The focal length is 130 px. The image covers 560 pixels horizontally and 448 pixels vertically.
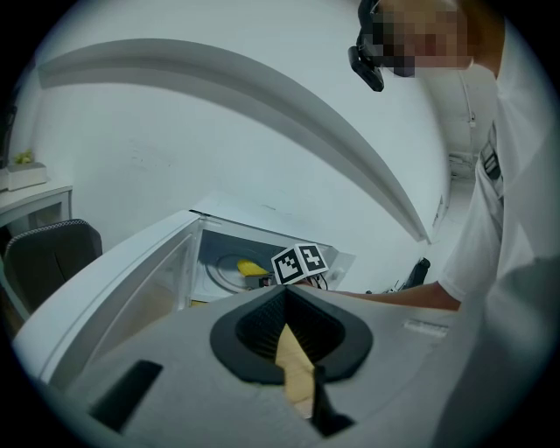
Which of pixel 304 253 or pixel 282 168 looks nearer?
pixel 304 253

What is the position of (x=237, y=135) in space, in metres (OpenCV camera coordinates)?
(-0.192, -0.374, 0.484)

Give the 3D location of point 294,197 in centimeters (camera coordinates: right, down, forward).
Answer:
(6.0, -13.2, 66.4)

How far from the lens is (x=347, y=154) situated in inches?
26.95

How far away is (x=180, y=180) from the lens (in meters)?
0.46

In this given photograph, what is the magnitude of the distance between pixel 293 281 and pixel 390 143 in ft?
3.01

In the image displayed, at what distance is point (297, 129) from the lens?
55.5cm

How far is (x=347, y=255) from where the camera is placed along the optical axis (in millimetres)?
357

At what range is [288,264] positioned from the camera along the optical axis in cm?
23.6

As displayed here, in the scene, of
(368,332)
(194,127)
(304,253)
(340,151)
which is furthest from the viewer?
(340,151)

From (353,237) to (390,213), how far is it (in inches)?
20.28

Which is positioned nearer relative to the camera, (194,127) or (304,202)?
(194,127)

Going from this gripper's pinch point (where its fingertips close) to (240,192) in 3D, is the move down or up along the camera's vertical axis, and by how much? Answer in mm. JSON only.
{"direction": "up", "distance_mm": 189}

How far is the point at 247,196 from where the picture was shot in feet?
1.92

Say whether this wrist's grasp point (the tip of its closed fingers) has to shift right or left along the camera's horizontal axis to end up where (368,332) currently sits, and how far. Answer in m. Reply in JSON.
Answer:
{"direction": "right", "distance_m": 0.030}

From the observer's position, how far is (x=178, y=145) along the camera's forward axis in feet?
1.36

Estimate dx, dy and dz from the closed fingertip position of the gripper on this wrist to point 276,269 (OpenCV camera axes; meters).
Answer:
(-0.021, 0.037, 0.139)

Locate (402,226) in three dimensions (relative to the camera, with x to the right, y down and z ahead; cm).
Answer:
(135.9, 3.5, 120.2)

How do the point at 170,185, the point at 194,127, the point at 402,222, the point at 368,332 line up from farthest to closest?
the point at 402,222, the point at 170,185, the point at 194,127, the point at 368,332

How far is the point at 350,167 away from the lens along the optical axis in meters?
0.72

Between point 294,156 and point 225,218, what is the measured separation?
0.50 metres

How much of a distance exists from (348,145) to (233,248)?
2.648ft

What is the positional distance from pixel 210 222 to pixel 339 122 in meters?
0.66

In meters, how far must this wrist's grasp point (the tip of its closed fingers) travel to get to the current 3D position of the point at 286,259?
0.13

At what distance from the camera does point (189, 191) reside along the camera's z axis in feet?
1.61

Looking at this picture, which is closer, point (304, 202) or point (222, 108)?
point (222, 108)

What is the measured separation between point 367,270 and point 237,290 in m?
1.34
